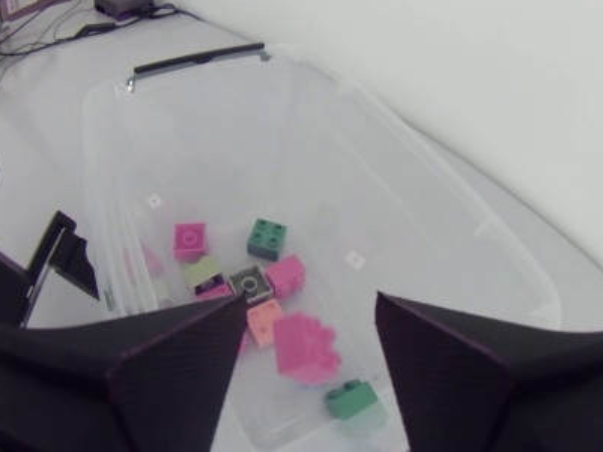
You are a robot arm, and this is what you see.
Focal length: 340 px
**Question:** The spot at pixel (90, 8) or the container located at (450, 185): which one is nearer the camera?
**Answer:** the container located at (450, 185)

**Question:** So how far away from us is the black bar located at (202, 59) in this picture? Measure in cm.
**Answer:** 23.1cm

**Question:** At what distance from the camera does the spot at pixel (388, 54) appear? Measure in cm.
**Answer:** 47.4cm

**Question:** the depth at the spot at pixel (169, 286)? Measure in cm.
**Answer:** 30.5cm

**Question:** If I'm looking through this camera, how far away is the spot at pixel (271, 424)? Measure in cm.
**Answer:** 24.4cm

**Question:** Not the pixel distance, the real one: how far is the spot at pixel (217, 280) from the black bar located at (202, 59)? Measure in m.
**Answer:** 0.184m

